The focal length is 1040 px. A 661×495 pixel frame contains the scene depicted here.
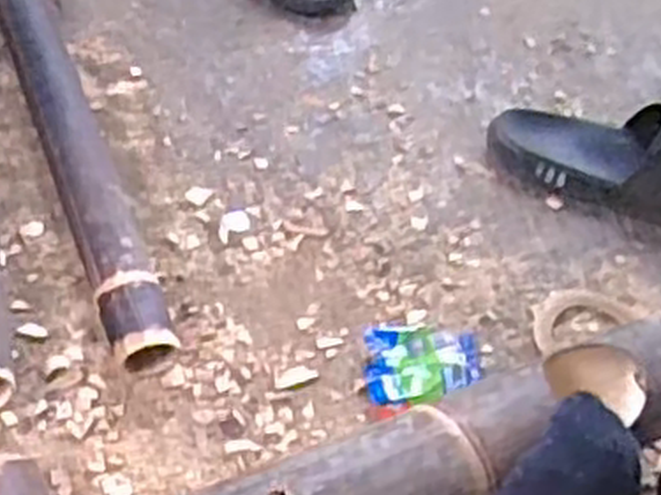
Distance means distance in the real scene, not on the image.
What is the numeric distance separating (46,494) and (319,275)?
308 millimetres

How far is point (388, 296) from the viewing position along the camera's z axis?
91.2 centimetres

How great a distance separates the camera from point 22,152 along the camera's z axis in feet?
3.13

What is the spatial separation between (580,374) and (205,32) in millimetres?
538

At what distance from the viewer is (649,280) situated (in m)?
0.95

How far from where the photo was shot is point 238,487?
65.2cm

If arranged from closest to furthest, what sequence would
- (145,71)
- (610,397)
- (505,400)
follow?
(505,400), (610,397), (145,71)

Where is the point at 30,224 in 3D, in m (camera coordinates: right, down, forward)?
(-0.269, -0.020, 0.909)

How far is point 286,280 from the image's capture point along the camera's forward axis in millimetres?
913

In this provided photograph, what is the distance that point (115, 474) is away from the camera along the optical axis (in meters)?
0.78

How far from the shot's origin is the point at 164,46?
1.08m

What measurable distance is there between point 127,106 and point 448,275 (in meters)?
0.36

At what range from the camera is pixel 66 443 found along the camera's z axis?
0.78 meters

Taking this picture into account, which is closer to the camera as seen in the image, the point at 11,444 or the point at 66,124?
the point at 11,444

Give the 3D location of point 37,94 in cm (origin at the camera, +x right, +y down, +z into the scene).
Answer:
(-27.5, -14.5, 95.2)

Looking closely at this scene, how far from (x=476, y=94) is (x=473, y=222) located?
0.598ft

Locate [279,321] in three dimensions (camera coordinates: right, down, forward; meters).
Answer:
(-0.044, 0.063, 0.885)

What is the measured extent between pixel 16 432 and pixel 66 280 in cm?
15.5

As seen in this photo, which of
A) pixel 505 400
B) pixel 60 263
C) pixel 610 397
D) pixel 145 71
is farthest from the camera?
pixel 145 71

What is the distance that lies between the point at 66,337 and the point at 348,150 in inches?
13.31

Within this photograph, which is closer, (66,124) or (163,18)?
(66,124)

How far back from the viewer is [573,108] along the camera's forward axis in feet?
3.59

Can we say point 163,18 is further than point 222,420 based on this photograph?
Yes
